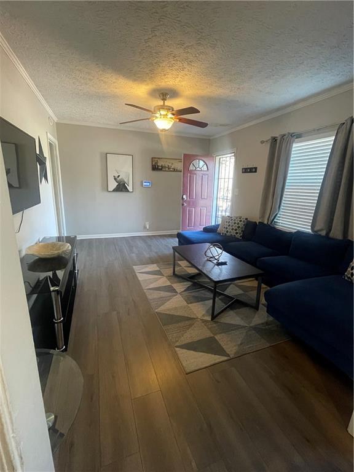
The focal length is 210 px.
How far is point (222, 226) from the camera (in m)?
4.309
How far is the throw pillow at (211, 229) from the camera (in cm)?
446.3
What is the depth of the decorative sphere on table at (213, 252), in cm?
295.7
